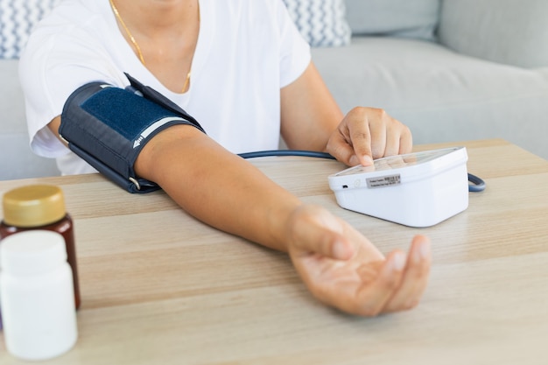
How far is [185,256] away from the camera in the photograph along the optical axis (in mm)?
648

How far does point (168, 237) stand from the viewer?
690 mm

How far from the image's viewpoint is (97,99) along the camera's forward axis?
80 centimetres

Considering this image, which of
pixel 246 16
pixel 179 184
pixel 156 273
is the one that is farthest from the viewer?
pixel 246 16

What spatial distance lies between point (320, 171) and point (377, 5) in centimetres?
137

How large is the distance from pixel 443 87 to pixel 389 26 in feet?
1.84

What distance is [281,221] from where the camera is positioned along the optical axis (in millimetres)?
611

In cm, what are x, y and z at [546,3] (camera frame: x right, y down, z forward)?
(70, -46, 170)

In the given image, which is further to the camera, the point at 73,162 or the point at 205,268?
the point at 73,162

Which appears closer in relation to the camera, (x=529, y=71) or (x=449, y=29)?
(x=529, y=71)

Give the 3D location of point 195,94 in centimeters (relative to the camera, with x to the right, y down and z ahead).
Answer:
(-13, -15, 111)

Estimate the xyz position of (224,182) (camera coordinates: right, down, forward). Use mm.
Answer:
(-52, 0, 698)

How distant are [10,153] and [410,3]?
4.35ft

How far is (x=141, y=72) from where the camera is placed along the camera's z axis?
102 centimetres

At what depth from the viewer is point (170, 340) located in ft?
1.67

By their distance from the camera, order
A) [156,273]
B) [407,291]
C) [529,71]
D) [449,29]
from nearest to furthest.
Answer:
[407,291] < [156,273] < [529,71] < [449,29]

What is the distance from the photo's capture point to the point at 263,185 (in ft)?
2.23

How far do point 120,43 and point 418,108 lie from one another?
2.79ft

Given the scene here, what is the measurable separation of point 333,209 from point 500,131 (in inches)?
39.7

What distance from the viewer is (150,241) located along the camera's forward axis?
68 centimetres

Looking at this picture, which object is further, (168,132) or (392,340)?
(168,132)

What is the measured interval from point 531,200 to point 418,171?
18 cm

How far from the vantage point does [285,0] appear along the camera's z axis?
1910 millimetres
